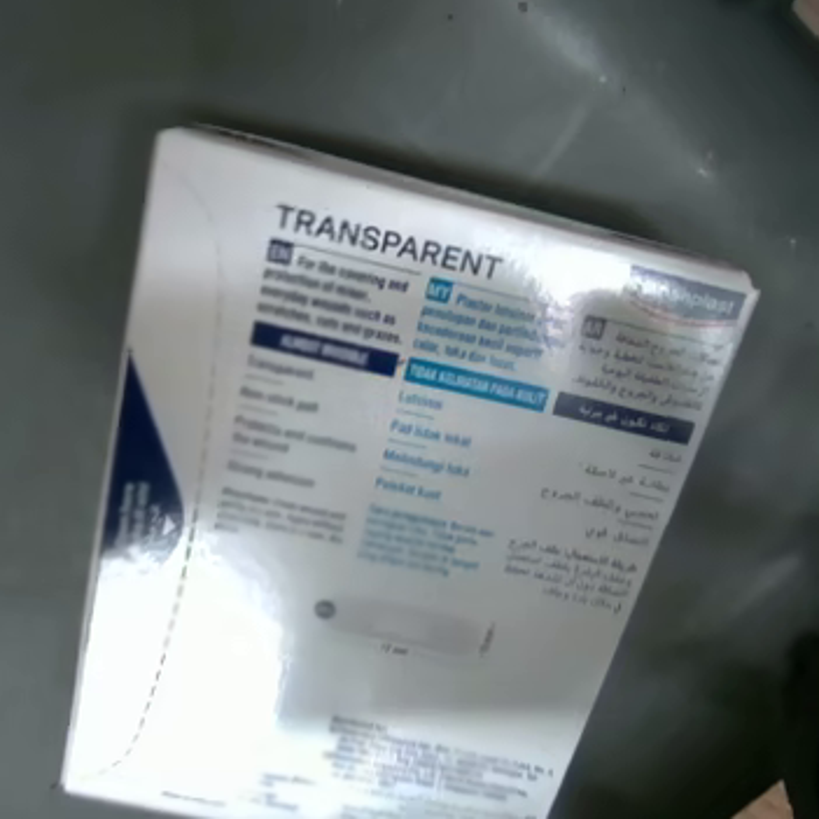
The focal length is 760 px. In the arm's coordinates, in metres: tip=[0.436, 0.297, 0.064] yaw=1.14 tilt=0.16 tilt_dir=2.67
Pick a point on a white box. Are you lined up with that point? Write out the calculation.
White box: at (428, 362)
Where the gripper would land: (364, 576)
Offset right in the image ≈ 0.008 m
Offset up in the image ≈ 0.035 m
Image right, in the arm's axes = (cos(yaw), sin(yaw)) = (cos(1.14), sin(1.14)) = (0.418, 0.909)
Image up, in the arm's axes = (-sin(yaw), cos(yaw)) = (-0.909, 0.418)
Move = offset right × image right + offset up × image up = 0.008 × (0.418, 0.909) + 0.035 × (-0.909, 0.418) = (-0.028, 0.022) m
New position = tip + move = (0.436, 0.297) + (-0.028, 0.022) = (0.408, 0.319) m
Length of the move = √((-0.028)² + 0.022²) = 0.036 m
Lined up (within 0.02 m)? 0.036 ≥ 0.02, so no
